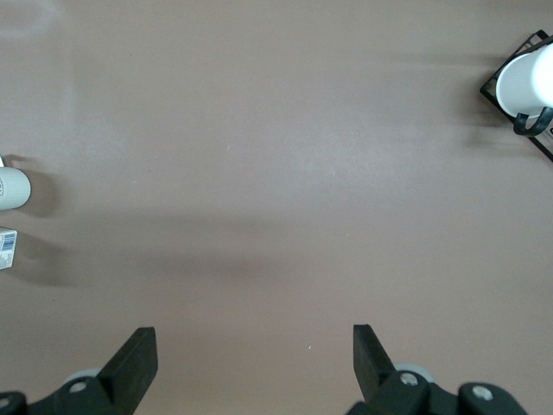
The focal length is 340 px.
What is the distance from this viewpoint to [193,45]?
58.7cm

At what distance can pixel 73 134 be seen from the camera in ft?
2.005

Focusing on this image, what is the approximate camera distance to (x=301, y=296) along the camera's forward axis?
2.016 ft

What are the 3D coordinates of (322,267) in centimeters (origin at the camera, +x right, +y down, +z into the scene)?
(8.0, 10.7, 60.8)

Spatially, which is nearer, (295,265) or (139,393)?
(139,393)

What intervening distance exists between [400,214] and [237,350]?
39.3cm

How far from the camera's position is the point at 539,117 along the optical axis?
444 millimetres

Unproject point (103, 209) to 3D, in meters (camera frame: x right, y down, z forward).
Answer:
(-0.327, 0.001, 0.620)

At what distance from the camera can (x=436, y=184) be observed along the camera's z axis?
23.08 inches

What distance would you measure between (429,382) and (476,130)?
0.590 m

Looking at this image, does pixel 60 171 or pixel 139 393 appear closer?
pixel 139 393

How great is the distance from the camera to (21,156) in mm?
619

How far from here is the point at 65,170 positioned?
61.7 centimetres

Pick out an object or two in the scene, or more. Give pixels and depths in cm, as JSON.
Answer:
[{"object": "milk", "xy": [8, 248], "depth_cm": 62.2}, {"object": "cup", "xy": [13, 187], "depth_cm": 58.2}]

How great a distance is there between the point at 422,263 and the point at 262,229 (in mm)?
296

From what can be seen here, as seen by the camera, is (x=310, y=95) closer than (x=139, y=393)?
No

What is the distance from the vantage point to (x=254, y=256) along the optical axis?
0.613m

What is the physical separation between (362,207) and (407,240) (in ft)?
0.332
